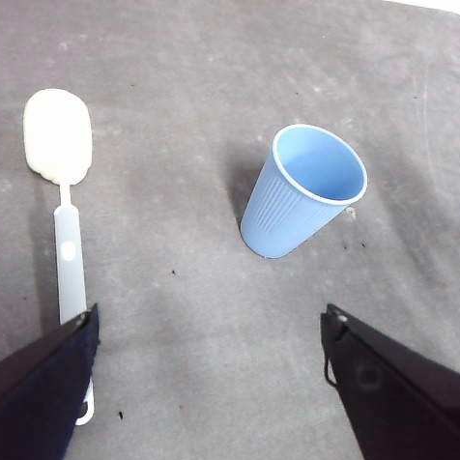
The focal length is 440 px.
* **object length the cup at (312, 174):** 11.7 centimetres
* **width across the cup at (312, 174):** 7.3 centimetres
